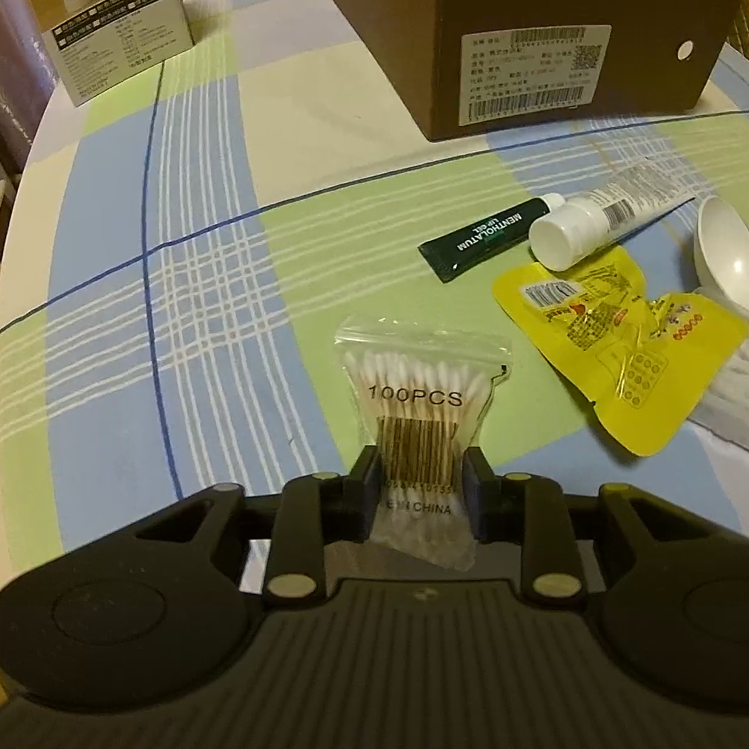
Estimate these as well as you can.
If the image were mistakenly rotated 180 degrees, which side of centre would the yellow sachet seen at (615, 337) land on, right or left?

left

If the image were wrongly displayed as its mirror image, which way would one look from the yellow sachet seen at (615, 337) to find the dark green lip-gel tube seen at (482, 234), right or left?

right

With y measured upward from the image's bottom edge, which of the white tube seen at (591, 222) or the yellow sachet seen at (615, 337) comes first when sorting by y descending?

the white tube

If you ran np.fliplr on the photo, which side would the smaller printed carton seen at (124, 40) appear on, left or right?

right

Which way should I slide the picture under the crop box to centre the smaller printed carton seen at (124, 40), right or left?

right

